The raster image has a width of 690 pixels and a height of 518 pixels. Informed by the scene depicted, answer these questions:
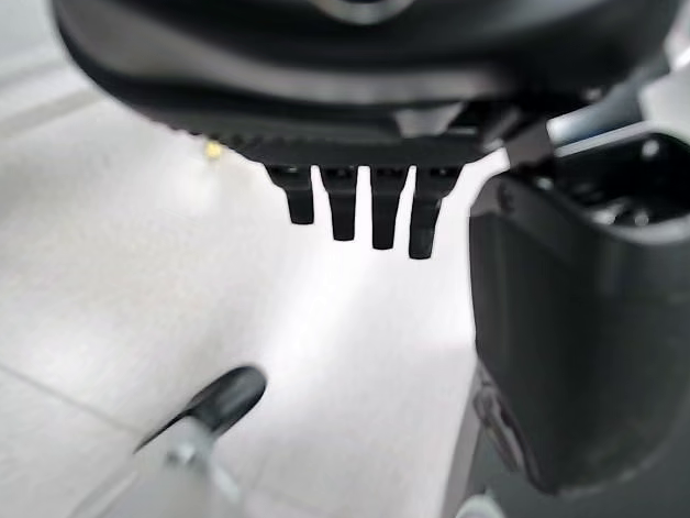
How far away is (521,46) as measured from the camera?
0.046 metres

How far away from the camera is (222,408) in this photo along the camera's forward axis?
0.468 meters

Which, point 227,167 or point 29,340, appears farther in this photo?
point 227,167

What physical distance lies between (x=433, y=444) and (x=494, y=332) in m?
0.557

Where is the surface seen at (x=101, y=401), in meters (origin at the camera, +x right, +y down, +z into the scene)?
(-0.314, 0.185, 0.440)

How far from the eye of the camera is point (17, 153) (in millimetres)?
511

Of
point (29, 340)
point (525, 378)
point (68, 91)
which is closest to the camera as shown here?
point (525, 378)

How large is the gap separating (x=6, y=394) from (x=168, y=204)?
318 millimetres

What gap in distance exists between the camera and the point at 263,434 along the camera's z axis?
480 millimetres

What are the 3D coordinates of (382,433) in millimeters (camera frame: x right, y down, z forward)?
(61, 281, 524)

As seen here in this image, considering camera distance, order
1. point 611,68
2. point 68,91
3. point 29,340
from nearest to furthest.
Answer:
point 611,68 → point 29,340 → point 68,91

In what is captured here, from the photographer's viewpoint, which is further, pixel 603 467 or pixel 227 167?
pixel 227 167

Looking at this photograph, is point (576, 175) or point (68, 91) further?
point (68, 91)

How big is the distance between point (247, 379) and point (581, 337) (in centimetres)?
50.2

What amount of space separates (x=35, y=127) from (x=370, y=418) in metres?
0.683

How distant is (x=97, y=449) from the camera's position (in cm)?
42.1

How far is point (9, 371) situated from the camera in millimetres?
425

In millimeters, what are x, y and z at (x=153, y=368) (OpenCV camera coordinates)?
(-265, 153, 470)

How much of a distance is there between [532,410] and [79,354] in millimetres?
553

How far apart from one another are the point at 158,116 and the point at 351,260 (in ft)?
1.825

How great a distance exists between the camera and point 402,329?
59.7 centimetres

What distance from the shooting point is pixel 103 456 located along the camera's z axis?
419 mm

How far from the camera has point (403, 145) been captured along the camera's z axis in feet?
0.236
